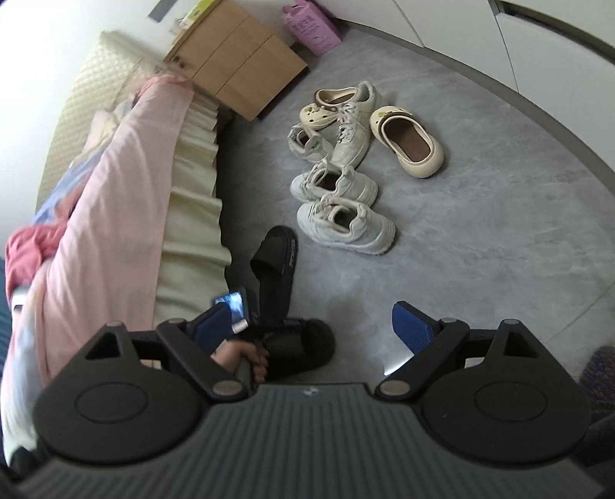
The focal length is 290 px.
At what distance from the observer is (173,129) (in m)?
0.923

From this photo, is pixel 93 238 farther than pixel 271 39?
No

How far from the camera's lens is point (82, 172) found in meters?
0.717

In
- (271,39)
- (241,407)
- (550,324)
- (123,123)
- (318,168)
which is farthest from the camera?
(271,39)

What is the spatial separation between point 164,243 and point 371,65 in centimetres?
92.6

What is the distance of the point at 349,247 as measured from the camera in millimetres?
653

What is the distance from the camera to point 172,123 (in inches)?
37.82

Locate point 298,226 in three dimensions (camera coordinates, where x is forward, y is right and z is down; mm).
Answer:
(844, -44, -40)

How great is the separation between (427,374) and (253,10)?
1.761 metres

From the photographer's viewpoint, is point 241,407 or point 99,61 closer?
point 241,407

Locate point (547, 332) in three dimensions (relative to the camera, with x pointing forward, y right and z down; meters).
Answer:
(0.336, 0.385, 0.152)

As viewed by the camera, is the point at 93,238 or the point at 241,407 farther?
the point at 93,238

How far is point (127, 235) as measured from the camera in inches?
21.91

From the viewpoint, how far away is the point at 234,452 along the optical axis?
38 millimetres

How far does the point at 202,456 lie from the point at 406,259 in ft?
1.896

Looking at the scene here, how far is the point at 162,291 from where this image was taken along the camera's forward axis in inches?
21.64

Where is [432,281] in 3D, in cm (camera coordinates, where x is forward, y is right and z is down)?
(51.8, 23.1, 7.9)

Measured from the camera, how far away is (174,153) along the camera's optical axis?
885mm

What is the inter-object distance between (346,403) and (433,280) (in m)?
0.519

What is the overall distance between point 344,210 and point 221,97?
0.951m

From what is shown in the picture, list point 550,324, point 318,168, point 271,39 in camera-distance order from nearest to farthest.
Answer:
point 550,324
point 318,168
point 271,39

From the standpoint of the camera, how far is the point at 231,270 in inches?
39.54

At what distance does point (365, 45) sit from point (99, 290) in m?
1.259
